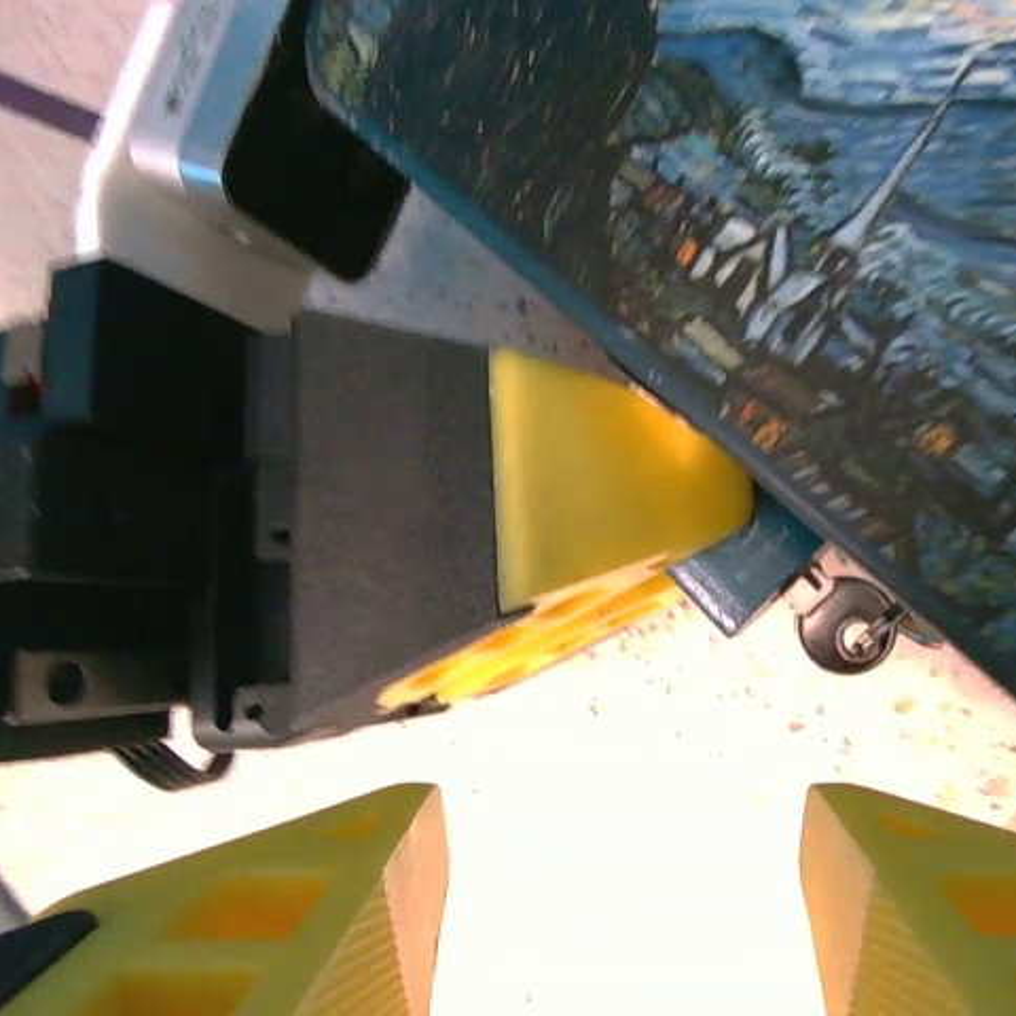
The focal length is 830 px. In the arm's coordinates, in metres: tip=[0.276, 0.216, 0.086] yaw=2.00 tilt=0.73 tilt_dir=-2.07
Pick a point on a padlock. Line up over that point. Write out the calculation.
Padlock: at (746, 572)
Going straight down, the gripper lands at: (810, 729)
Gap right in the picture: about 0.004 m
Gap up in the picture: about 0.029 m
Picture right, in the arm's axes = (cos(yaw), sin(yaw)) = (cos(2.00), sin(2.00)) = (-0.416, 0.909)
Picture up, in the arm's axes = (-sin(yaw), cos(yaw)) = (-0.909, -0.416)
Move = gap right * picture right + gap up * picture up = 0.004 * (-0.416, 0.909) + 0.029 * (-0.909, -0.416) = (-0.028, -0.008) m
New position = tip + move = (0.276, 0.216) + (-0.028, -0.008) = (0.248, 0.208) m
Length of the move = sqrt((-0.028)^2 + (-0.008)^2) = 0.029 m
Lined up to begin with (within 0.02 m)? 0.029 >= 0.02, so no
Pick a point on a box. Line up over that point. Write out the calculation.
Box: at (947, 318)
Going straight down, the gripper lands at: (810, 729)
Gap right in the picture: about 0.036 m
Gap up in the picture: about 0.053 m
Picture right, in the arm's axes = (cos(yaw), sin(yaw)) = (cos(2.00), sin(2.00)) = (-0.416, 0.909)
Picture up, in the arm's axes = (-sin(yaw), cos(yaw)) = (-0.909, -0.416)
Move = gap right * picture right + gap up * picture up = 0.036 * (-0.416, 0.909) + 0.053 * (-0.909, -0.416) = (-0.063, 0.011) m
New position = tip + move = (0.276, 0.216) + (-0.063, 0.011) = (0.213, 0.227) m
Length of the move = sqrt((-0.063)^2 + 0.011^2) = 0.064 m
Lined up to begin with (within 0.02 m)? 0.064 >= 0.02, so no
